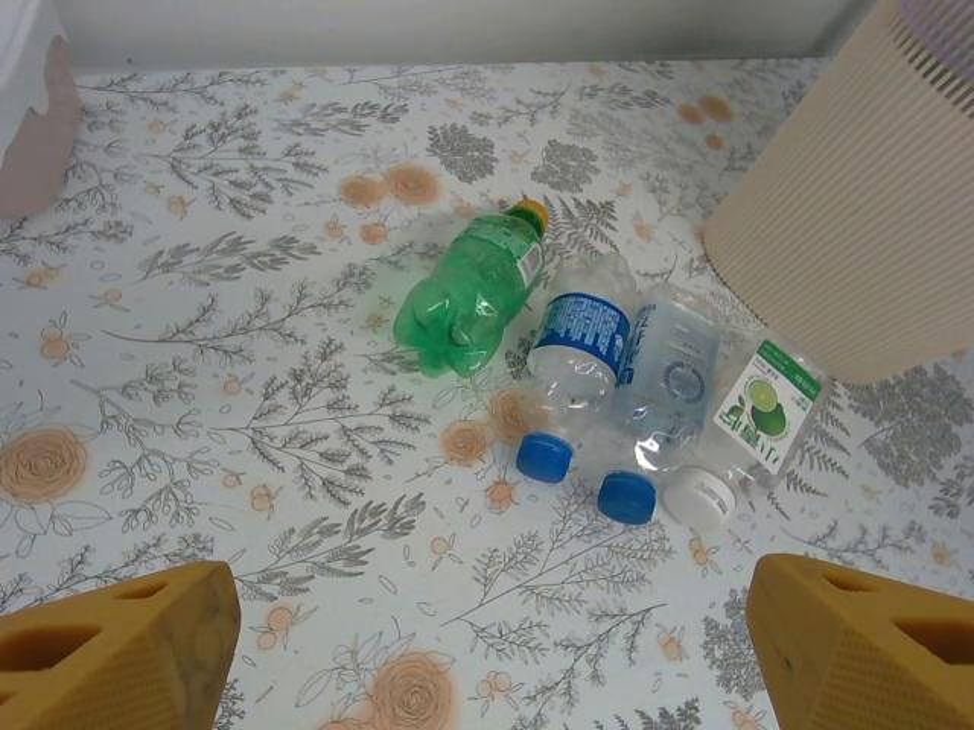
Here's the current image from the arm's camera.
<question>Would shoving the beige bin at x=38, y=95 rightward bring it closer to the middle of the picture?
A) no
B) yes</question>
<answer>B</answer>
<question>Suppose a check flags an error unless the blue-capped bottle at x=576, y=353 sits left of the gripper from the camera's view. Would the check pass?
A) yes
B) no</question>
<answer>B</answer>
